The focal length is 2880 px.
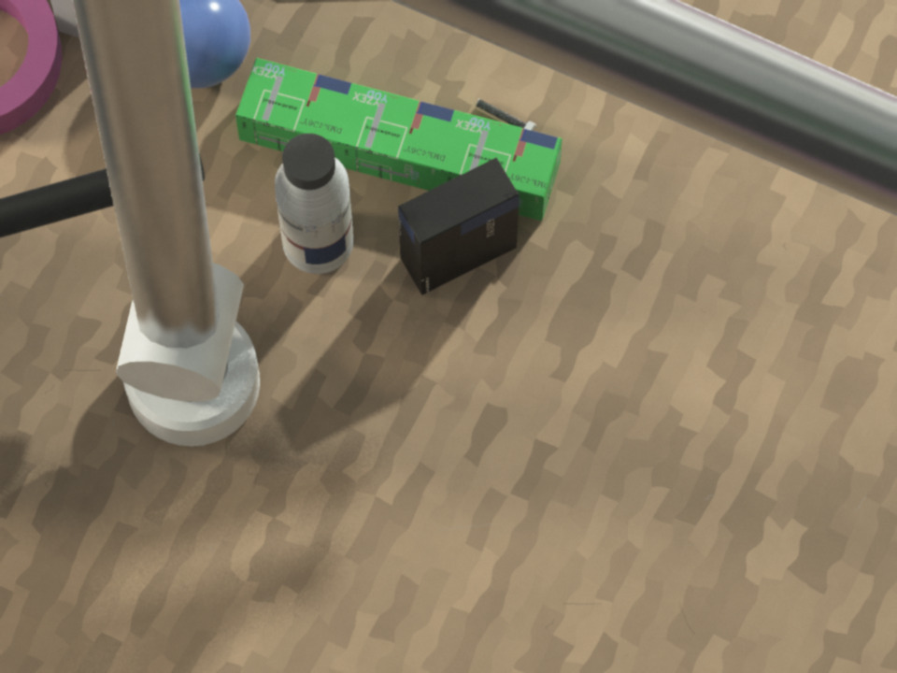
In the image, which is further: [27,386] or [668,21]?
[27,386]

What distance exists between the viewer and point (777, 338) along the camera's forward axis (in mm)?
1733

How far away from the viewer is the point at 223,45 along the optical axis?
1744mm

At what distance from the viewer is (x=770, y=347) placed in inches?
68.15

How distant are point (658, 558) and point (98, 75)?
0.541 meters

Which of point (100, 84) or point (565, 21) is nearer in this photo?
point (565, 21)

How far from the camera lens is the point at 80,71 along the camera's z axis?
5.900 feet

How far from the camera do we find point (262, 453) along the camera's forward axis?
1.707 metres

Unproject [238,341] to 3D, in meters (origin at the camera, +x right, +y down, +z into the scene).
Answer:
(-0.123, 0.003, 1.695)

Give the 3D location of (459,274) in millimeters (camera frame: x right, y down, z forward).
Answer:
(7, -38, 1743)

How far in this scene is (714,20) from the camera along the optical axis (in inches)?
46.78

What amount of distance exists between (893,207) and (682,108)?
107mm

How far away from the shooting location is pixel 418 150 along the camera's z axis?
1.739m

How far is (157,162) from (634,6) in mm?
297

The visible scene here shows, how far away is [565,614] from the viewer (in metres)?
1.671

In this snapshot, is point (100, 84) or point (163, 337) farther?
point (163, 337)

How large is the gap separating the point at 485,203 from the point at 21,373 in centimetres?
29.8
